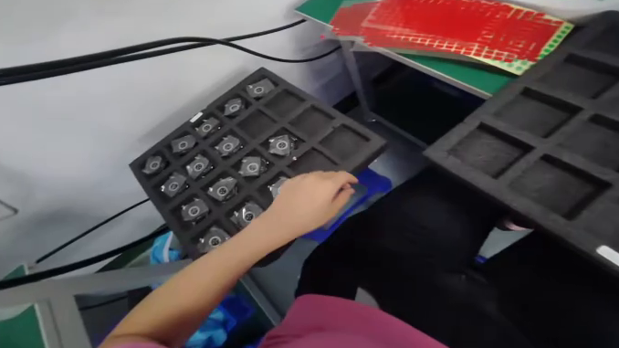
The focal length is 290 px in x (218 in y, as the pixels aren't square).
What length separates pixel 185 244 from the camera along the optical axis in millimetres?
481

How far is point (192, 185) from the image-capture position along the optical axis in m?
0.495

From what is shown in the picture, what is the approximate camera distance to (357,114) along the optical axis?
106.4 centimetres

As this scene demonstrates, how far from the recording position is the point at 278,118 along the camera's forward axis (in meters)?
0.477

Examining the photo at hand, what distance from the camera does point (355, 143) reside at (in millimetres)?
444

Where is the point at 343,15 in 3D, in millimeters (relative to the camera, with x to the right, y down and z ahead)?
(58, -351, 434)

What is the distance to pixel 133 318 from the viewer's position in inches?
12.62

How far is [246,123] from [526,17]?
0.440 meters

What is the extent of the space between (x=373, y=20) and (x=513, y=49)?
19.5 cm

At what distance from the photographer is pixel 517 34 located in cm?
33.1

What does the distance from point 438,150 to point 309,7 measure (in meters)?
0.429

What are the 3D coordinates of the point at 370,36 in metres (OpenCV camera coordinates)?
(0.092, -0.274, 0.399)

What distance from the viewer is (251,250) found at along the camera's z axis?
0.327 metres

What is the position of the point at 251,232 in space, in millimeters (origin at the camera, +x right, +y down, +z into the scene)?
(-63, 80, 335)

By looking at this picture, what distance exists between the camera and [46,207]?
68.1 cm

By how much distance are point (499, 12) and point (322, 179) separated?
0.363 m
